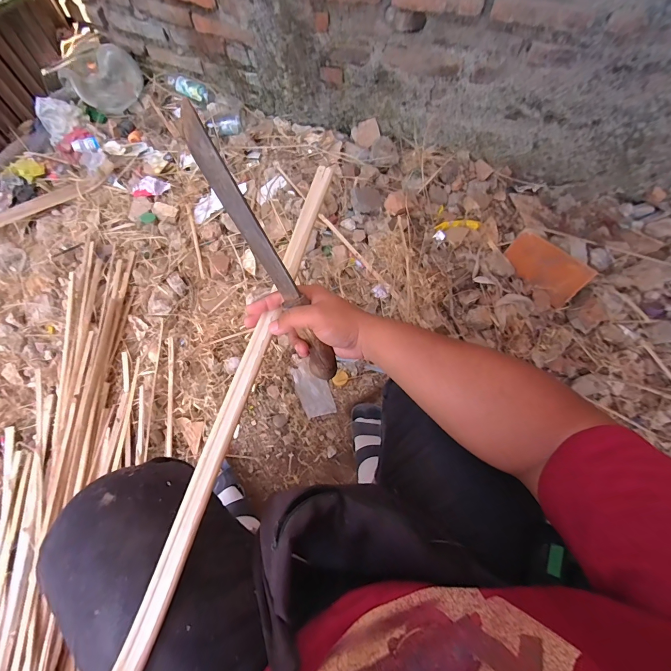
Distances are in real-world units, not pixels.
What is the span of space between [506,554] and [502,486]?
0.216 feet

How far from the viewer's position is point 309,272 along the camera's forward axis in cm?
90.1

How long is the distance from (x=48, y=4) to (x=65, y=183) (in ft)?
1.902

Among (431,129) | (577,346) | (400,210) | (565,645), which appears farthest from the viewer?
(431,129)

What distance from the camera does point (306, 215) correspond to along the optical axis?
0.478 meters

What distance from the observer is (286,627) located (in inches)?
10.64

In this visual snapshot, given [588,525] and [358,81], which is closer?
[588,525]

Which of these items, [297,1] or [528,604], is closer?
[528,604]

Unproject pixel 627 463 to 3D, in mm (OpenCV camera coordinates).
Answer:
(228, 100, 271)

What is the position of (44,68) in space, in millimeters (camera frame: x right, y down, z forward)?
(-960, -885, 1068)

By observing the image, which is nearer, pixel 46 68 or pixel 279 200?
pixel 279 200

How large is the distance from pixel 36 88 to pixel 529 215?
1647 mm

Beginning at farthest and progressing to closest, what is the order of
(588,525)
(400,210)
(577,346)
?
(400,210) > (577,346) > (588,525)

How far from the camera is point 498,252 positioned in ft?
2.960

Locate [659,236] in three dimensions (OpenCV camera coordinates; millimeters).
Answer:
(955, -295, 1008)

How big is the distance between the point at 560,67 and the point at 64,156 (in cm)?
146.1

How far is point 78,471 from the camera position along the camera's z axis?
2.336ft

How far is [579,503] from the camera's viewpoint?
27.0 cm

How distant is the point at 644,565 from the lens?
8.83 inches

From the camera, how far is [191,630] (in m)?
0.327

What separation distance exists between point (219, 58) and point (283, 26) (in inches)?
10.71

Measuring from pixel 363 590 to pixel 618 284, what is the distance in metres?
0.984

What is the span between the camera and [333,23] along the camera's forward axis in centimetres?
88.0
